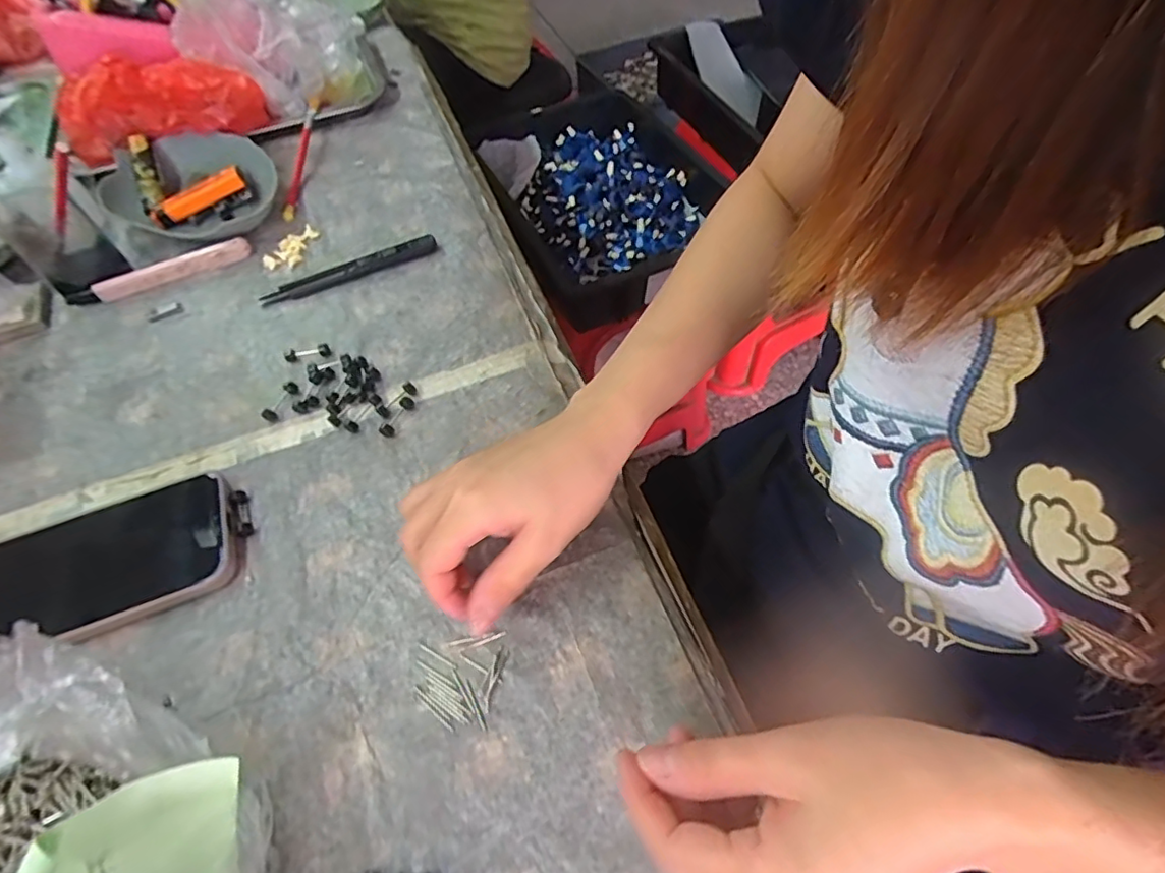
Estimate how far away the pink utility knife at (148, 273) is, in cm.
47.5
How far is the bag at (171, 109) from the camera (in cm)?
54.4
